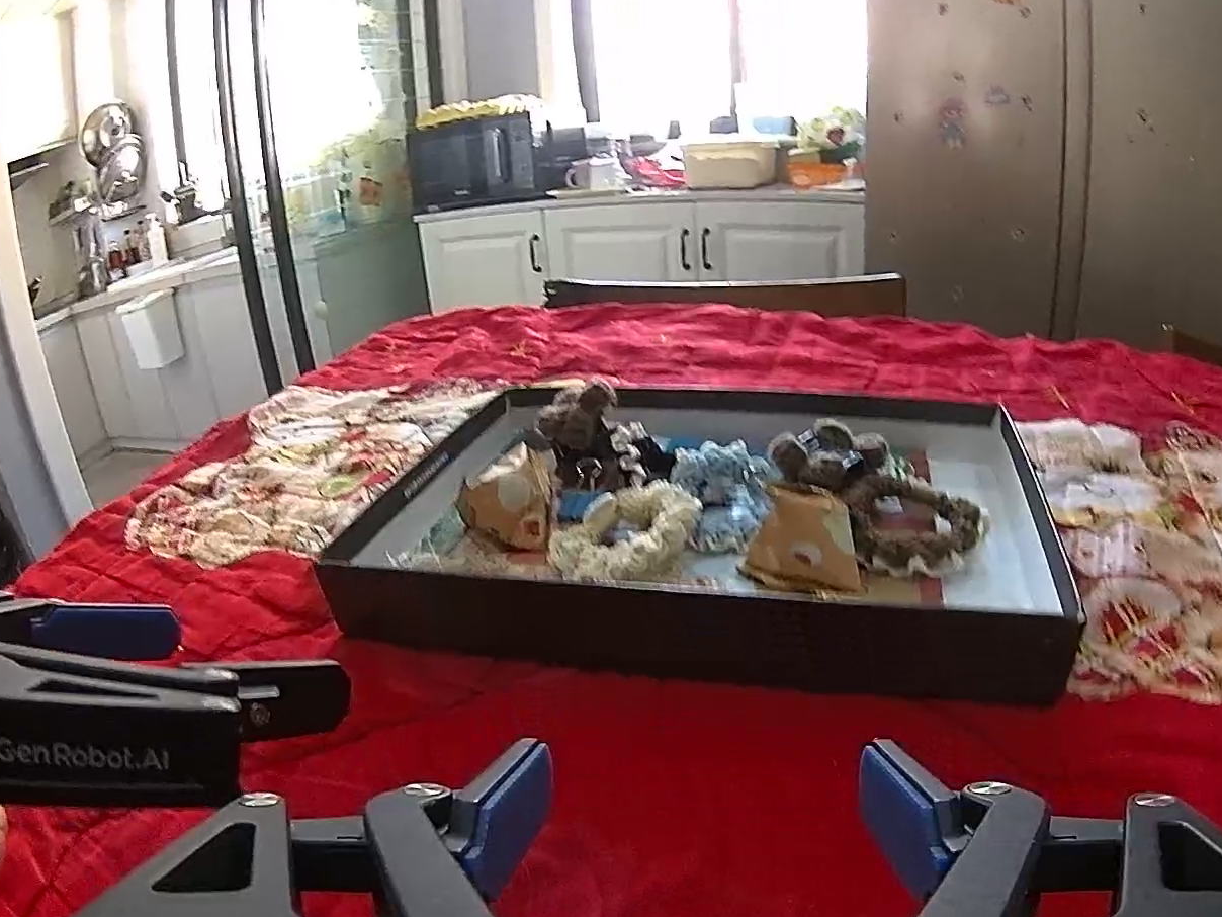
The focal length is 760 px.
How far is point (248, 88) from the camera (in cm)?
136.5
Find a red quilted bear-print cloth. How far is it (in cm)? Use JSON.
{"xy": [704, 825], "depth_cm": 23.2}
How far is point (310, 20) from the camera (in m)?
1.522
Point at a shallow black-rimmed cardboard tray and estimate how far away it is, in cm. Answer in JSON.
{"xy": [1002, 633], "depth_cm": 25.2}
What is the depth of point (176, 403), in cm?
247.3
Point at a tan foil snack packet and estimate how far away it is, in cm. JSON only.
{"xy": [508, 500], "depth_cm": 35.2}
